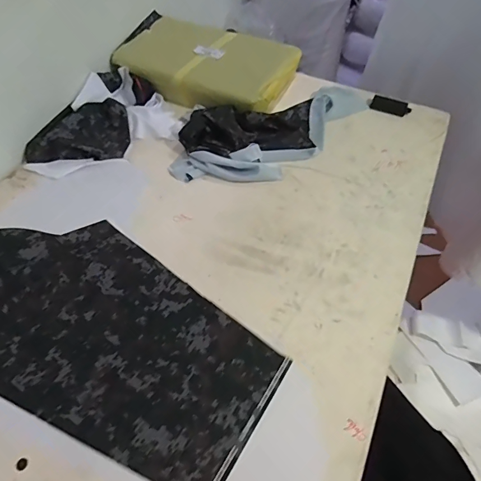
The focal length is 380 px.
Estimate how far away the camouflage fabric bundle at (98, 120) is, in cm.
84.4
